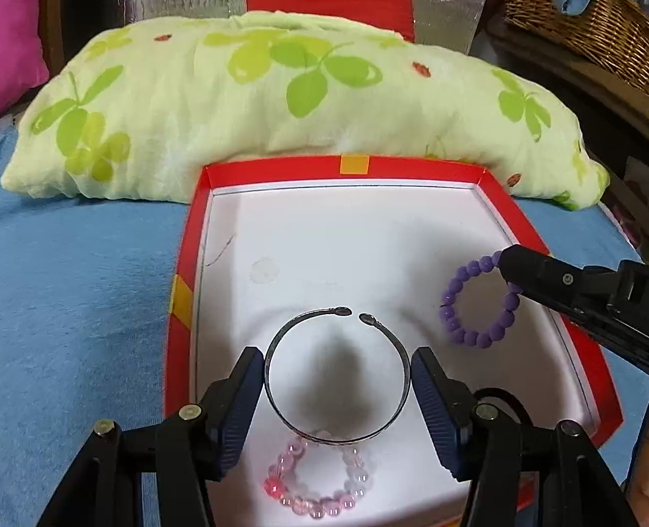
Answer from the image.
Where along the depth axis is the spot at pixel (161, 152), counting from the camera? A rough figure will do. 0.20 metres
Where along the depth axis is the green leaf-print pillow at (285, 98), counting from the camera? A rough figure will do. 0.21 metres
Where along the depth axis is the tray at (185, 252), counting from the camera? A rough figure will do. 0.17 metres
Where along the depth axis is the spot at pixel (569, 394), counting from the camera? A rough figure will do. 0.15 metres
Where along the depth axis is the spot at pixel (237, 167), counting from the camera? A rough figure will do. 0.23 metres
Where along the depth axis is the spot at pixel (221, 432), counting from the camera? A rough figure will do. 0.07 metres
